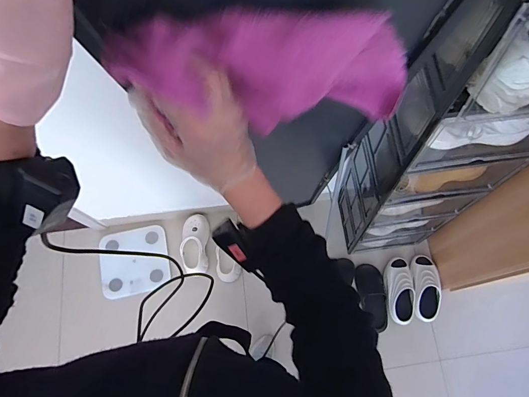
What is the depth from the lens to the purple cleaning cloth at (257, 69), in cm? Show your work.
Edges: (106, 69), (407, 73)
Real size parallel to the image plane ≈ 25.7 cm
Size in the image = √((407 - 106)² + (73 - 69)²) = 301 px
Focal length ≈ 340 px
Depth = focal length × real size / size in the image = 340 × 25.7 / 301 = 29.0 cm
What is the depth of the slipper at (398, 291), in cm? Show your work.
Edges: (395, 257), (404, 325)
Real size parallel to the image plane ≈ 28.3 cm
Size in the image = √((404 - 395)² + (325 - 257)²) = 69 px
Depth = focal length × real size / size in the image = 340 × 28.3 / 69 = 139.4 cm
